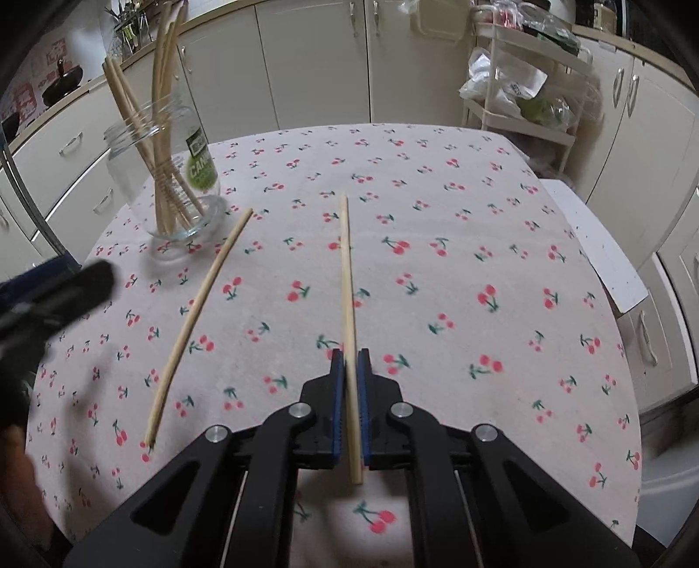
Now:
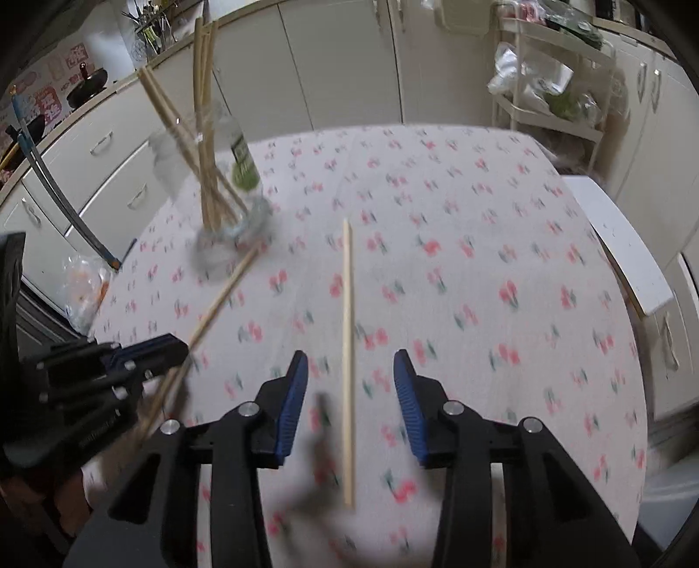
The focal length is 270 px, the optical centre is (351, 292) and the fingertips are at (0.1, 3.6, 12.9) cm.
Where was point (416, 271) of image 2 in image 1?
[383, 274]
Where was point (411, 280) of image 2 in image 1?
[378, 283]
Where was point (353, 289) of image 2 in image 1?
[313, 294]
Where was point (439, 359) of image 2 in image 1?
[412, 369]
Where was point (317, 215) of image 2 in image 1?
[277, 216]
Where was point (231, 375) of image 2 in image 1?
[181, 393]
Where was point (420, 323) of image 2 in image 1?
[388, 330]
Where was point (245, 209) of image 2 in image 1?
[201, 209]
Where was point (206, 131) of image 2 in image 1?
[162, 123]
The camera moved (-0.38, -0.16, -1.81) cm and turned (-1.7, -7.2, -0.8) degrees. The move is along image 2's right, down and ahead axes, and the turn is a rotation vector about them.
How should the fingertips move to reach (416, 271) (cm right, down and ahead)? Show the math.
Same point in image 1: (383, 274)
Lens distortion: small
Corrected for the turn = (383, 274) rotated by (1.7, 7.2, 0.8) degrees = (419, 266)
Disparity in y = 266 - 271 = -5 px, too small to triangulate
Depth: about 17.6 cm
Right of the camera = (x - centre x) * depth / focal length = (416 - 351) * 17.6 / 270 = 4.2 cm
Down from the camera = (y - centre y) * depth / focal length = (271 - 292) * 17.6 / 270 = -1.4 cm
From the fingertips = (right, down, depth) - fingertips = (4.2, -1.4, 17.6) - (0.1, 3.6, 12.9) = (4.1, -5.0, 4.7) cm
Between the fingers? no
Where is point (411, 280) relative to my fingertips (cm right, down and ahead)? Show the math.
Same point in image 1: (378, 283)
Lens distortion: small
Corrected for the turn = (378, 283) rotated by (1.7, 7.2, 0.8) degrees = (413, 275)
Disparity in y = 275 - 280 = -5 px, too small to triangulate
Depth: about 17.3 cm
Right of the camera = (x - centre x) * depth / focal length = (411 - 351) * 17.3 / 270 = 3.8 cm
Down from the camera = (y - centre y) * depth / focal length = (280 - 292) * 17.3 / 270 = -0.8 cm
From the fingertips = (right, down, depth) - fingertips = (3.8, -0.8, 17.3) - (0.1, 3.6, 12.9) = (3.7, -4.4, 4.4) cm
Between the fingers? no
